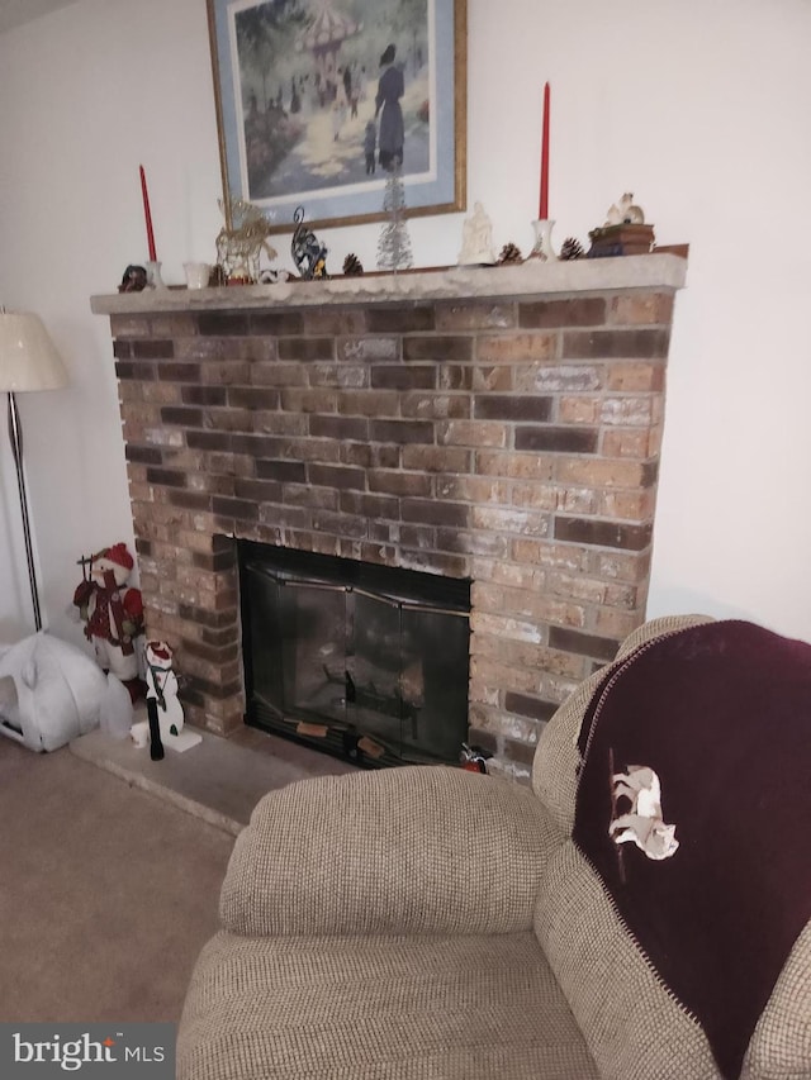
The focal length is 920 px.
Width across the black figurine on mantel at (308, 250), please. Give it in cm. Maybe 8 centimetres.
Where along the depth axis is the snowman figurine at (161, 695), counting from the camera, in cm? Depth: 281 centimetres.
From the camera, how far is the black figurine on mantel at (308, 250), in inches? Maybe 88 inches.
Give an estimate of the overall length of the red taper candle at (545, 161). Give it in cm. Maybe 29 centimetres.
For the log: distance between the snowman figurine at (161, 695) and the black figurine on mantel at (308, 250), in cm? The distance is about 141 centimetres.
